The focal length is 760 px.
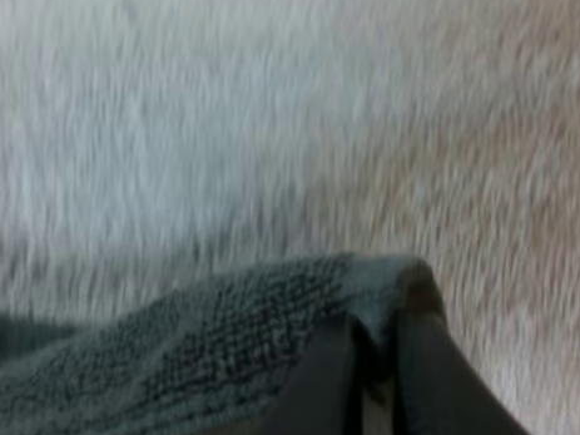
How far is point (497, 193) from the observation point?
0.228 meters

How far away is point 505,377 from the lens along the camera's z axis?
22.6 cm

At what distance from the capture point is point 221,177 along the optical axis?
242 mm

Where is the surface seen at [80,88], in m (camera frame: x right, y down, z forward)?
(-0.067, -0.042, 0.250)

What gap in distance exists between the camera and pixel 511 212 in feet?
0.746

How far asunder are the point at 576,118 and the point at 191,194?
0.121 m

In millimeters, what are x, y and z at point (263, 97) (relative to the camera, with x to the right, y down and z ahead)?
(-8, -38, 240)

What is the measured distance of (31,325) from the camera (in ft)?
0.830

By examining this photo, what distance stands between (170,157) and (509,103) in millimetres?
107

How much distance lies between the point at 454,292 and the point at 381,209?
0.033 m

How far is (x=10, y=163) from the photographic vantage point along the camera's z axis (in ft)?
0.833

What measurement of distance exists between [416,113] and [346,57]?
2.8cm

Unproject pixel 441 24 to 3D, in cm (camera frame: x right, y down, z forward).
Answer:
(4.7, -6.0, 23.2)

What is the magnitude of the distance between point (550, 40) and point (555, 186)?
44 mm

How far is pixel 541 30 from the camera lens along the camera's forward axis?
0.744 ft

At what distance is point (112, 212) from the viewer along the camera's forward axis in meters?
0.247

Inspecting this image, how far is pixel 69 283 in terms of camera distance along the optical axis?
0.249m

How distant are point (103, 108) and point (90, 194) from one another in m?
0.028
